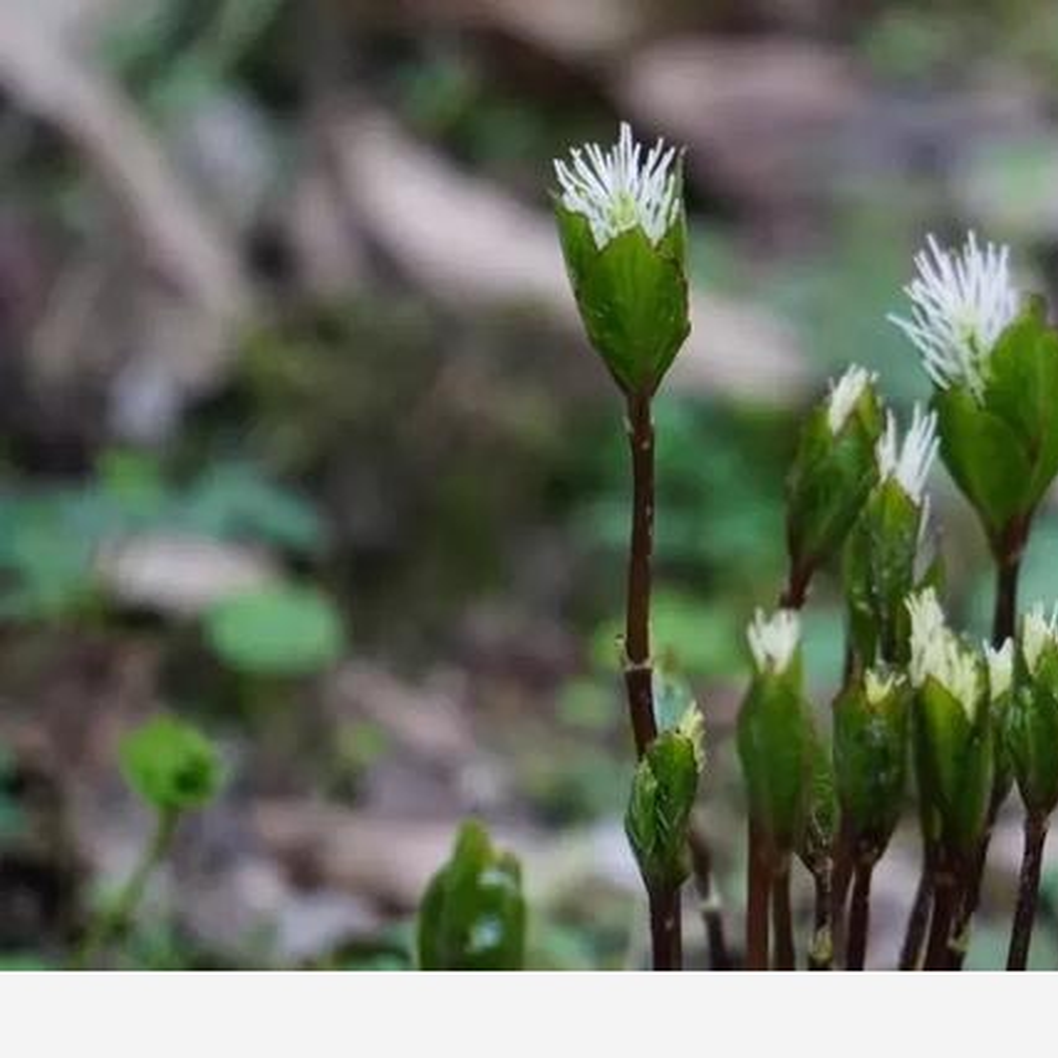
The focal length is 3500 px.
| the slender plant stem located at 640,573 camera distance | 48.5cm |
| the flower bud located at 994,382 camera distance | 48.7cm |
| the spot at pixel 219,880 camera distance | 67.6cm |
| the small white flower located at 960,310 camera distance | 48.6cm |
| the spot at pixel 898,538 camera distance | 48.6cm |
| the spot at pixel 952,806 camera distance | 47.1cm |
| the spot at pixel 962,801 depth (from camera) | 47.0cm |
